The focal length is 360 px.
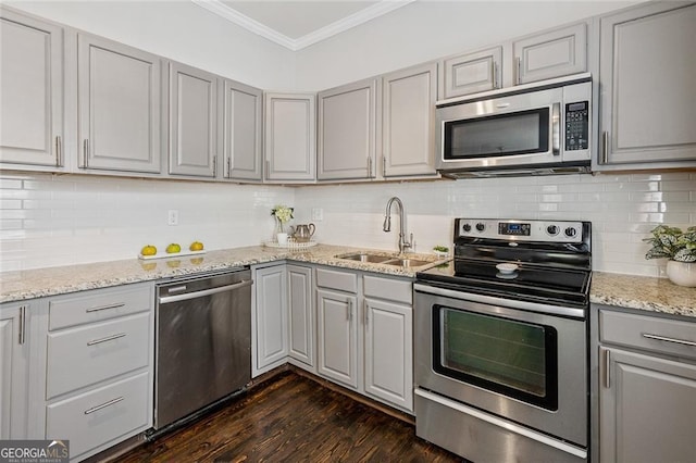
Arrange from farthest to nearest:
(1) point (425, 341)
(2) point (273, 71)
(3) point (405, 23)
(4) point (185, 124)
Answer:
(2) point (273, 71) > (3) point (405, 23) > (4) point (185, 124) > (1) point (425, 341)

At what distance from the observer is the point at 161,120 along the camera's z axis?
2250 millimetres

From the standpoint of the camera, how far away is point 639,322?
1.40 metres

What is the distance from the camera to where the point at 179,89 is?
2.34 m

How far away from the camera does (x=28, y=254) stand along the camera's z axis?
2008 millimetres

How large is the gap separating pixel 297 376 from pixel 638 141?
256cm

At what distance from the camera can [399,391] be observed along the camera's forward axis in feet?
6.97

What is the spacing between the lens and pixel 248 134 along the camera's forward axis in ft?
9.16

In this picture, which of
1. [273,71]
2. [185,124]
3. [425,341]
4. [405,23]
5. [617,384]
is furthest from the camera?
[273,71]

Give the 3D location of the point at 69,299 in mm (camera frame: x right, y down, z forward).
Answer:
(-1291, 315, 1657)

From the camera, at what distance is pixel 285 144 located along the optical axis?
9.64 feet

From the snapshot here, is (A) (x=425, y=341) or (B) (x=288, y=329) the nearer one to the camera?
(A) (x=425, y=341)

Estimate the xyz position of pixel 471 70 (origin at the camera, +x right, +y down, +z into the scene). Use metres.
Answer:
(0.73, -0.95, 2.11)

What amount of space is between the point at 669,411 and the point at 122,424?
2.46 metres

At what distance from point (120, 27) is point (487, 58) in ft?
7.68

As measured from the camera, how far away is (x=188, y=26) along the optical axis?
8.94ft

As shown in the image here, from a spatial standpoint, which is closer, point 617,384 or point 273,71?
point 617,384

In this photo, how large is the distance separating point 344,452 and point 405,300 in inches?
34.2

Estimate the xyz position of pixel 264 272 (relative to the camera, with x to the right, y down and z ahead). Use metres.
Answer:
(-0.60, 0.29, 2.58)

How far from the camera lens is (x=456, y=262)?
229cm

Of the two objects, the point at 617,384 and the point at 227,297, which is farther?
the point at 227,297

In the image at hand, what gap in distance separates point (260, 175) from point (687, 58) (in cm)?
258

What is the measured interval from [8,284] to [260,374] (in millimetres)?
1535
